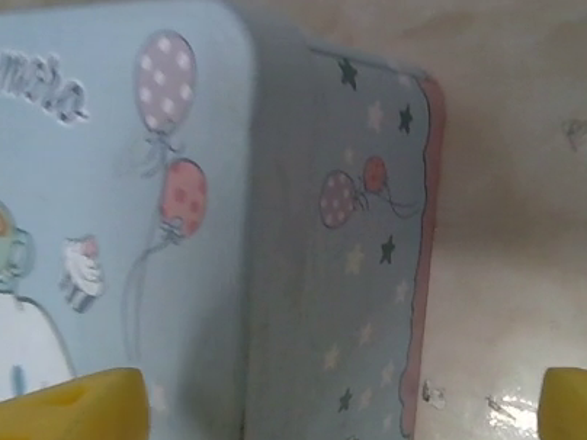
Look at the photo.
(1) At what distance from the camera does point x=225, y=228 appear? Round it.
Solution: about 9 cm
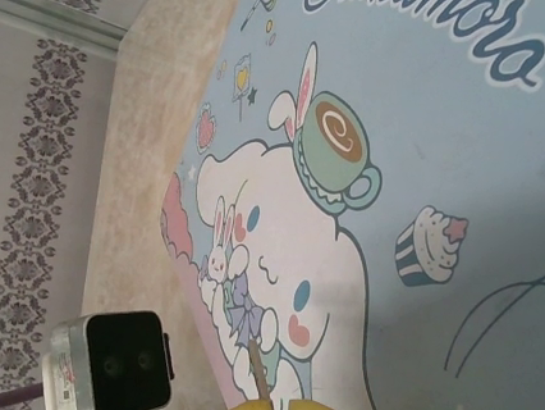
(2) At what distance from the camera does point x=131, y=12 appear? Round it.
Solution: about 74 cm
